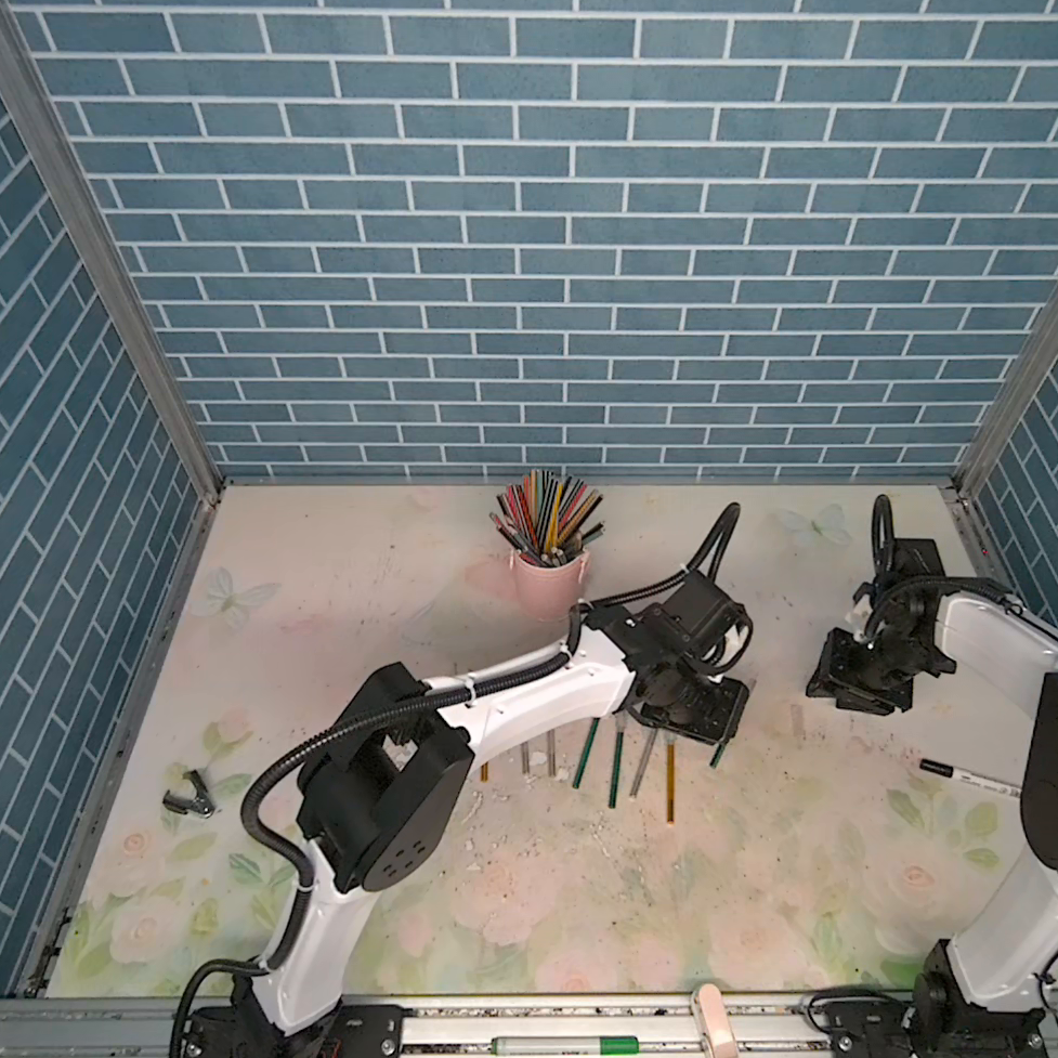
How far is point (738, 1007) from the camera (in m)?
0.789
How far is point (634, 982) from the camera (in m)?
0.791
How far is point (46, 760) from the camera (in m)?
0.876
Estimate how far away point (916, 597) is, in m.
0.724
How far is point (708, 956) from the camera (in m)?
0.810
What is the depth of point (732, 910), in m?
0.839
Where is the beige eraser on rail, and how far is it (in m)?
(723, 1045), 0.740 m
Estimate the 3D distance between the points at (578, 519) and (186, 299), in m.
0.579
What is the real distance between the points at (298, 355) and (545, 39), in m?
0.514
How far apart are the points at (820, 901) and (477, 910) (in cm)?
36.3
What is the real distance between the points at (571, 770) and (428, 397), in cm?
56.7
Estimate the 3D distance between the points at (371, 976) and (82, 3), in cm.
99.7
